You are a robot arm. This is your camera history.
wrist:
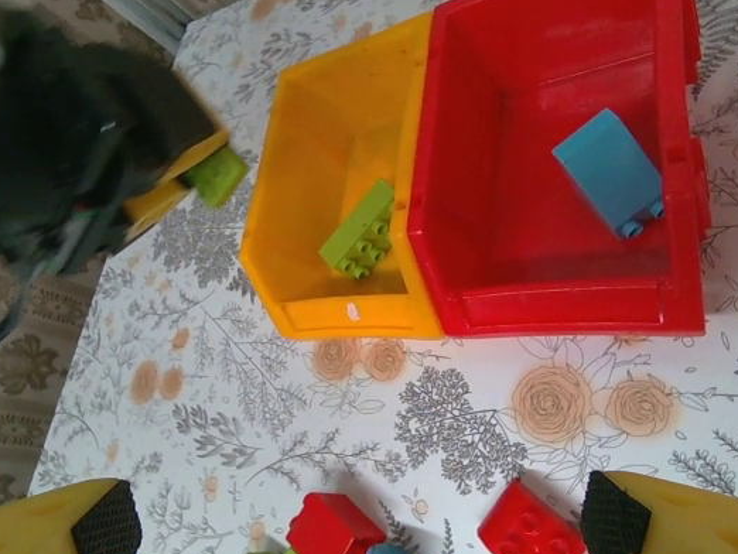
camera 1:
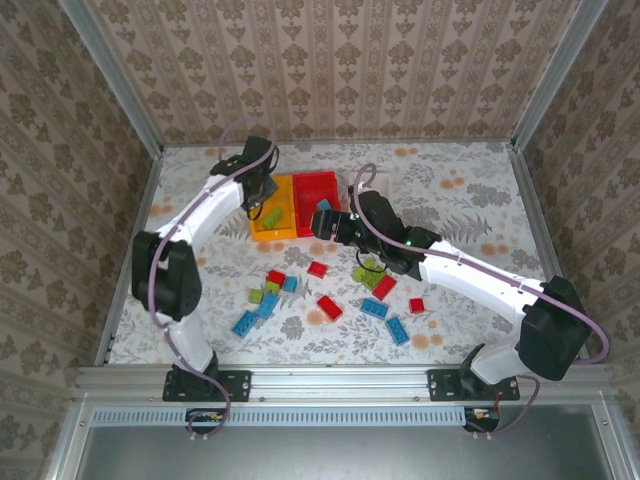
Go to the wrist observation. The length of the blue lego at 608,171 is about 58 mm.
